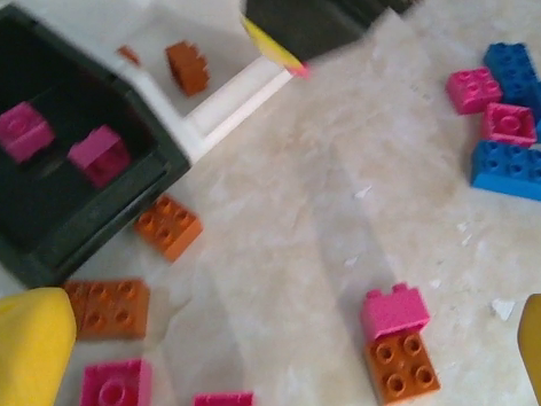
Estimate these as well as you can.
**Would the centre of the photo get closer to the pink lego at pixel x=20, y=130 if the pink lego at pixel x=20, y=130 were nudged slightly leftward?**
no

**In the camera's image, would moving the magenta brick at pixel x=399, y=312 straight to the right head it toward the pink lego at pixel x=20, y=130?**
no

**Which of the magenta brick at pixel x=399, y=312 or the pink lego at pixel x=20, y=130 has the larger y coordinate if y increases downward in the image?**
the magenta brick

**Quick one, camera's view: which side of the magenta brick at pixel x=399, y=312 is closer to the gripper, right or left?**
left

